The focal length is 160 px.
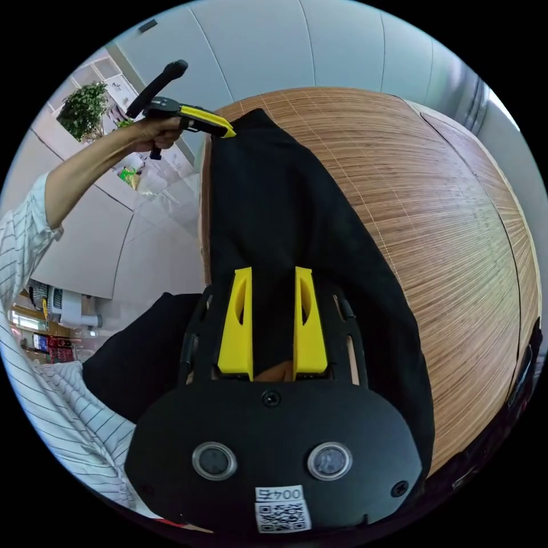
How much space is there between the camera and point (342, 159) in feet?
0.74

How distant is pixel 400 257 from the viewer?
0.18 m

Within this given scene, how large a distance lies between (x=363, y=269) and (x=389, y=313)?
5.1 cm

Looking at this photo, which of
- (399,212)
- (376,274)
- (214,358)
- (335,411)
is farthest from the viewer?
(399,212)

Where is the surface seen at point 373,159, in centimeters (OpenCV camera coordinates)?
(18.7, -22.5, 21.6)

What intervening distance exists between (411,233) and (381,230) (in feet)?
0.18

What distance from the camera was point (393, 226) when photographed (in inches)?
7.36

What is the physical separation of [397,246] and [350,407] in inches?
8.72

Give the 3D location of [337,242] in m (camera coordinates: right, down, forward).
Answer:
(0.067, -0.038, 0.157)

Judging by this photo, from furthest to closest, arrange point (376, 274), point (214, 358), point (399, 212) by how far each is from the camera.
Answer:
point (399, 212) → point (376, 274) → point (214, 358)

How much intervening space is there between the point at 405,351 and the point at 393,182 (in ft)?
0.88

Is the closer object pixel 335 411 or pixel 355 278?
pixel 335 411

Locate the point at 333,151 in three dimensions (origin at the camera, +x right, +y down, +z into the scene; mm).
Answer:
(111, -240, 232)

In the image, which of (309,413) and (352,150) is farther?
(352,150)

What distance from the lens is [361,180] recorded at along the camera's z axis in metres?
0.21

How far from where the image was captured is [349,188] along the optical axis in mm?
211

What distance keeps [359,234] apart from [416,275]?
111mm

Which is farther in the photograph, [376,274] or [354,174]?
[354,174]

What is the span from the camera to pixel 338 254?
15.5cm

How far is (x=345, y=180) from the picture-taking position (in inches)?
8.46

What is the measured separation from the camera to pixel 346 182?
21.4 centimetres

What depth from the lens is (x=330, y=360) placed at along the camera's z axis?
0.06 metres

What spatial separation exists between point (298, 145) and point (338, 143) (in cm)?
10.2
